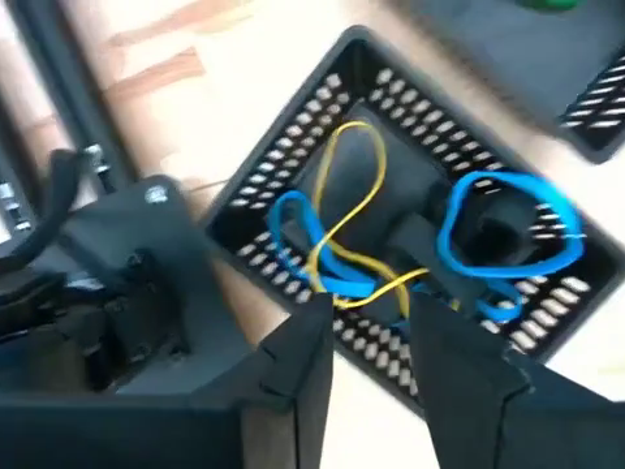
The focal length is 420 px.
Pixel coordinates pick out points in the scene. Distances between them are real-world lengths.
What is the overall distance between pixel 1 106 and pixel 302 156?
6.60 inches

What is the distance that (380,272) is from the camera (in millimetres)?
212

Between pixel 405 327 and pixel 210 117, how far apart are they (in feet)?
0.508

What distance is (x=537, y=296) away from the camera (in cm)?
20.0

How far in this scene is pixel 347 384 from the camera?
0.246 m

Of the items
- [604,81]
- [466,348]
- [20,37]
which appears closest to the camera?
[466,348]

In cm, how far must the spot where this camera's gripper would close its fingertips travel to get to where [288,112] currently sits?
10.1

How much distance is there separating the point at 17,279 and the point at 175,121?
119 millimetres

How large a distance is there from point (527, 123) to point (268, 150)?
13.9 centimetres

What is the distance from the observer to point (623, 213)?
0.717 feet

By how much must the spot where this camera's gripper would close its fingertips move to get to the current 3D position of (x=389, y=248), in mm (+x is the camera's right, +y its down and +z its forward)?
(25, -13, 105)

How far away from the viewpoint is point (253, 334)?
0.245m

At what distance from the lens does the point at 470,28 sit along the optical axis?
0.212 m

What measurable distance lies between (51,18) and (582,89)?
0.272 meters

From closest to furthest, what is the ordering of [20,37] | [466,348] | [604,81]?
[466,348] → [604,81] → [20,37]

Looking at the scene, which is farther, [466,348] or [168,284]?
[168,284]

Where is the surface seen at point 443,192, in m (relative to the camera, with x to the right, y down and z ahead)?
(0.068, -0.022, 0.216)

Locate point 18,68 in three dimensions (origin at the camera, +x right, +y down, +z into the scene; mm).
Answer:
(-161, -91, 237)

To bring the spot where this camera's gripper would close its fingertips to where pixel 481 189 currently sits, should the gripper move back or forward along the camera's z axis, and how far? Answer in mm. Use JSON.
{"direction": "forward", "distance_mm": 80}

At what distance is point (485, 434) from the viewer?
63 millimetres

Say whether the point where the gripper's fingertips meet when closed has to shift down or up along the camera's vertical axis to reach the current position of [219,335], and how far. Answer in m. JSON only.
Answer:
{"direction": "down", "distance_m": 0.033}

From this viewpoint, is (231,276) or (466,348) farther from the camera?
(231,276)

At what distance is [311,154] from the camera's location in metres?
0.225

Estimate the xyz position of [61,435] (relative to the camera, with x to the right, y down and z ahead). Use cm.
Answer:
(-2.2, 1.7, 3.7)

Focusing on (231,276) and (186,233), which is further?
(231,276)

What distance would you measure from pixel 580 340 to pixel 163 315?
22.5 cm

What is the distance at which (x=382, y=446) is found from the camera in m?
0.249
